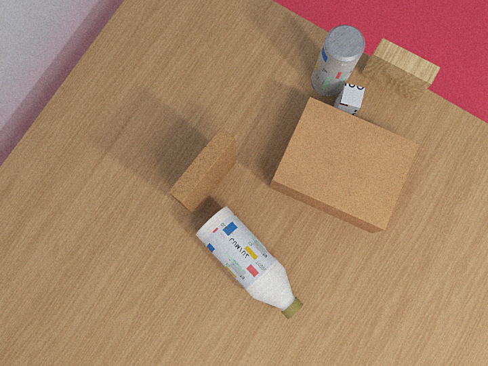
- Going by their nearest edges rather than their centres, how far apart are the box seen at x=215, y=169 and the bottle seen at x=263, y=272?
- about 1.1 in
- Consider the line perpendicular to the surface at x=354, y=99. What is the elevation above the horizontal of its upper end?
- about 90 deg
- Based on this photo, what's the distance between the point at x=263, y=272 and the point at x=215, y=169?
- about 6.1 in
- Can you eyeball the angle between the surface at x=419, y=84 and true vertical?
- about 0 deg
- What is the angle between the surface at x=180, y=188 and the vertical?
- about 90 deg
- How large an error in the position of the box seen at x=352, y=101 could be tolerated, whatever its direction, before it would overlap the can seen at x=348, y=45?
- about 0.3 in
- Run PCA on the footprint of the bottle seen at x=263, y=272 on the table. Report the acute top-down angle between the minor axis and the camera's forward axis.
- about 47 deg
